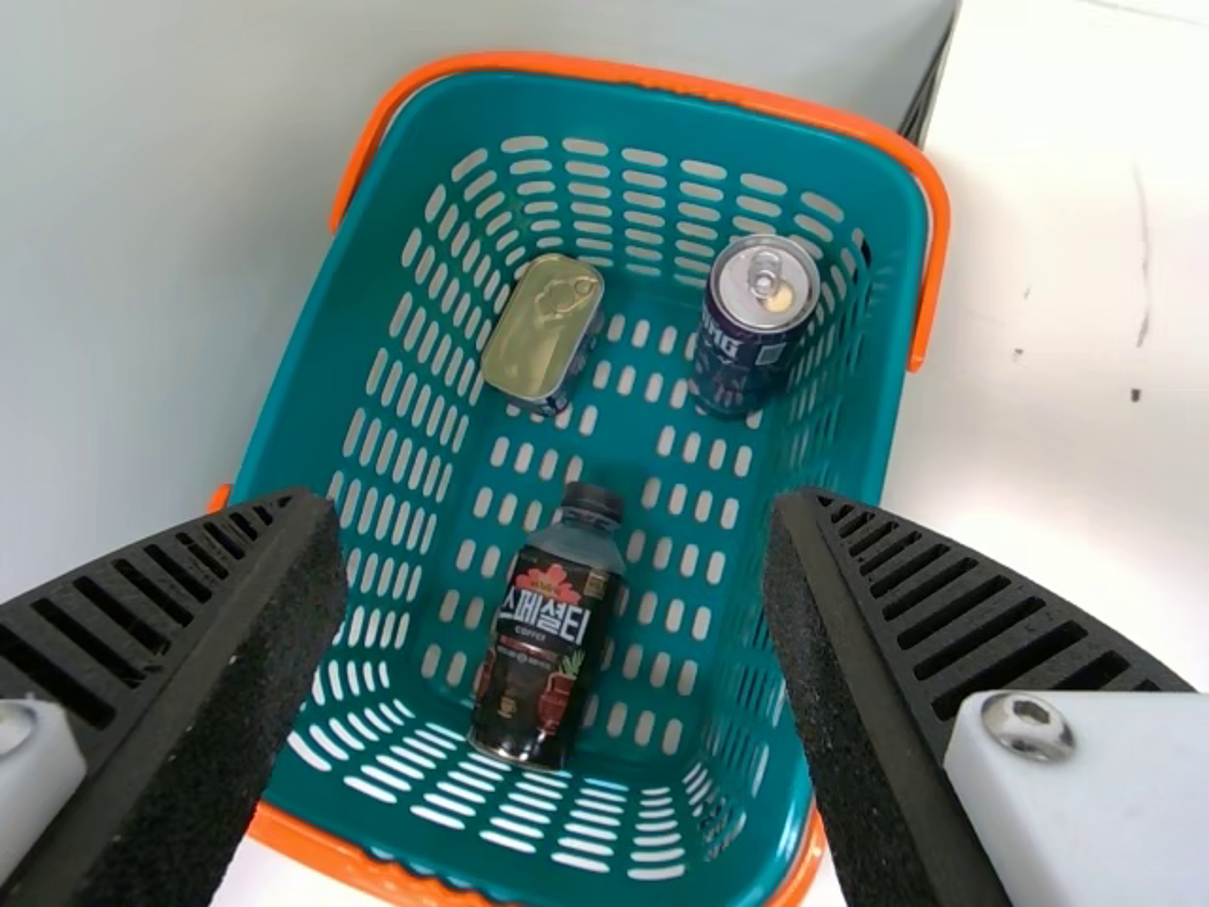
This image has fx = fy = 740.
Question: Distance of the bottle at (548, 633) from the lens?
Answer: 413 mm

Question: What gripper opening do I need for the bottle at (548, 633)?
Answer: 66 mm

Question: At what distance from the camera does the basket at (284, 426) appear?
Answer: 315 mm

